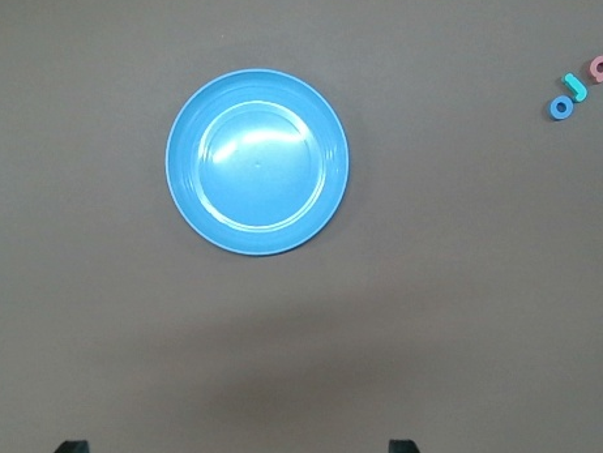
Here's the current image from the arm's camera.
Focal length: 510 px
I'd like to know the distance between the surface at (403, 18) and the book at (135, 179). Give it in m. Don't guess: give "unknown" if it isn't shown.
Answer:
unknown
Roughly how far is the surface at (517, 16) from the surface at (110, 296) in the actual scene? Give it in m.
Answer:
0.550
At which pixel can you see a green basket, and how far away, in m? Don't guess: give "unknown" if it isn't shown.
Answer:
unknown
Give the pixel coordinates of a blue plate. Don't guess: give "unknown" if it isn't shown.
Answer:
(257, 163)
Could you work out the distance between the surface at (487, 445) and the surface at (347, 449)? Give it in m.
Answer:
0.167
